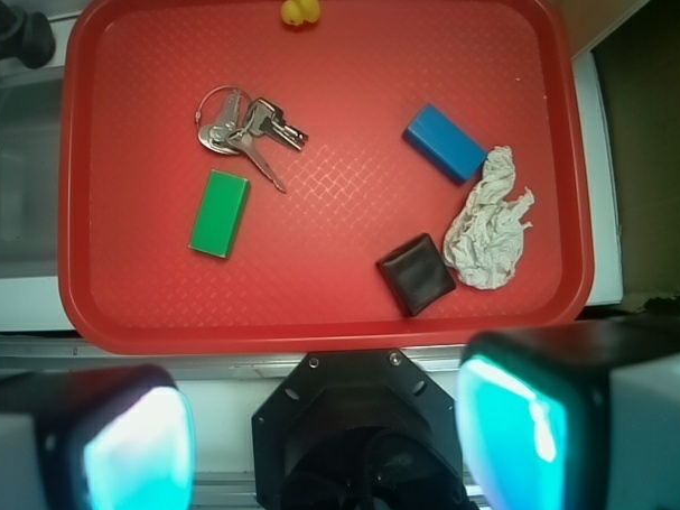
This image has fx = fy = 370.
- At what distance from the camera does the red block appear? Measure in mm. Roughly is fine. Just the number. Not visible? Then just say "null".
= null
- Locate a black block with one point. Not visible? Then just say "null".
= (415, 274)
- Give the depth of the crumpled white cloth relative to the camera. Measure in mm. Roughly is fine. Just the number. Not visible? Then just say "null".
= 305
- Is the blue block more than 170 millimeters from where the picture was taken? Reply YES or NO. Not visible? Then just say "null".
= YES
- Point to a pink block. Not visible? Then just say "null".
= null
